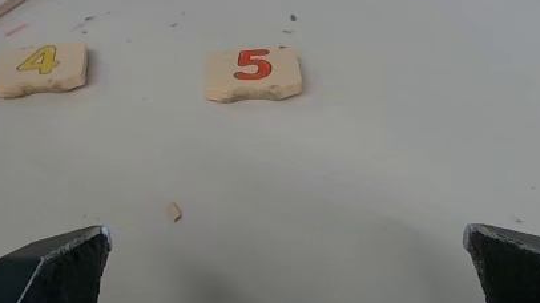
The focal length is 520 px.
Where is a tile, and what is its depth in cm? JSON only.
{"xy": [252, 73], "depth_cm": 18.9}
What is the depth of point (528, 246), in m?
0.08
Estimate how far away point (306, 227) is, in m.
0.14
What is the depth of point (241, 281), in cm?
13.2
